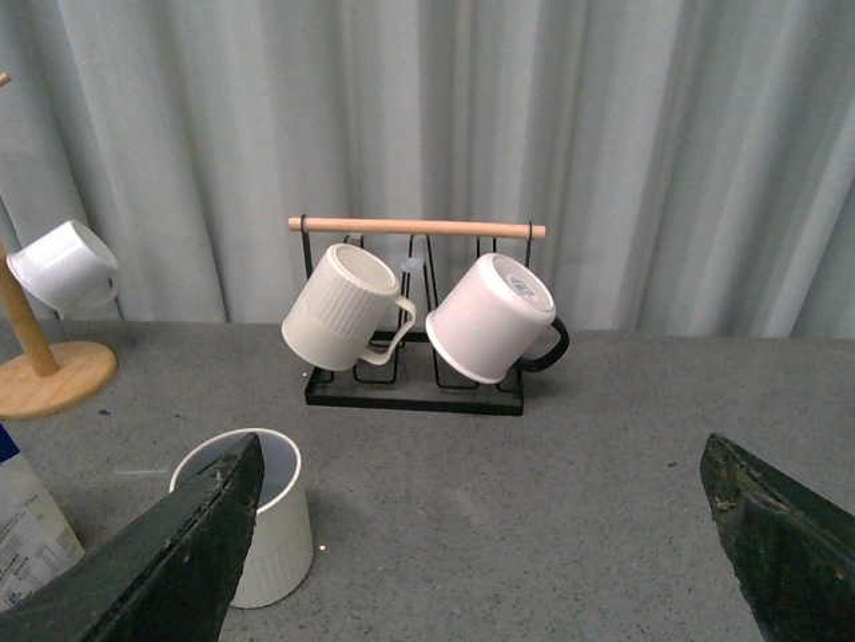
1. Should you shift left or right to be lined up with the cup at pixel <349, 294>? Return JSON.
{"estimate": "left"}
2. Tell the distance of the fingers tips to the wooden bar at pixel <361, 226>. (Unit: cm) Return JSON.
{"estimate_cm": 44.4}
3. Camera distance of the cup at pixel <349, 294> (cm)? Return JSON.
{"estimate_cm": 46.1}
